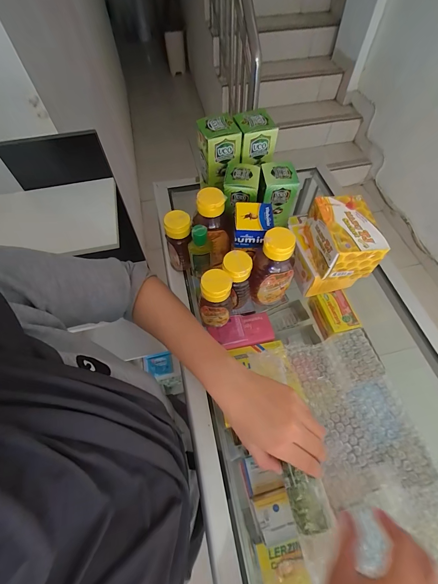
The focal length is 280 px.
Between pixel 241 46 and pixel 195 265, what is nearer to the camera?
pixel 195 265

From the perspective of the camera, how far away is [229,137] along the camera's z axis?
1.349ft

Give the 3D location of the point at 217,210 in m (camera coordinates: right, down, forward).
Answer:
(-0.002, -0.114, 0.387)

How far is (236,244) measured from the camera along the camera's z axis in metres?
0.401

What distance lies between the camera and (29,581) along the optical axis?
0.518 feet

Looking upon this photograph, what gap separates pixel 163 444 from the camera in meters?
0.276

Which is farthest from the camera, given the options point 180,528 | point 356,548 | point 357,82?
point 357,82

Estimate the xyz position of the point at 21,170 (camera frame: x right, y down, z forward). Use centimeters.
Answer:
(-33.4, -20.6, 46.9)

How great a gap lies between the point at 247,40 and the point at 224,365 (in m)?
1.778

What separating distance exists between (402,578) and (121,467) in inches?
8.80

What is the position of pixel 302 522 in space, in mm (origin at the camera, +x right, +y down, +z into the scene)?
(84, 232, 279)

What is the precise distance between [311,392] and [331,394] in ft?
0.087

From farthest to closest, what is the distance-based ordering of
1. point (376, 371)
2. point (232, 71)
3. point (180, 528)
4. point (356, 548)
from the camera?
1. point (232, 71)
2. point (376, 371)
3. point (180, 528)
4. point (356, 548)

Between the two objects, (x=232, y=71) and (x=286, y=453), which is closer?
(x=286, y=453)

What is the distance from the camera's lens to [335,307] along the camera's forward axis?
61.5 cm

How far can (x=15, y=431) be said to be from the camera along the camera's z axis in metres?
0.170

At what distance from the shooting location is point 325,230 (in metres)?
0.373

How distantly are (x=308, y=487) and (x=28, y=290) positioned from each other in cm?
33.6

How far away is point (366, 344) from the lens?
1.334ft

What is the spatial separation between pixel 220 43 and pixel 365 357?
2330 millimetres

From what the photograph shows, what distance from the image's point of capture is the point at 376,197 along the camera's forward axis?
6.358 ft

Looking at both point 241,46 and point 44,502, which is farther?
point 241,46

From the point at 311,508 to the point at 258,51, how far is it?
5.548ft
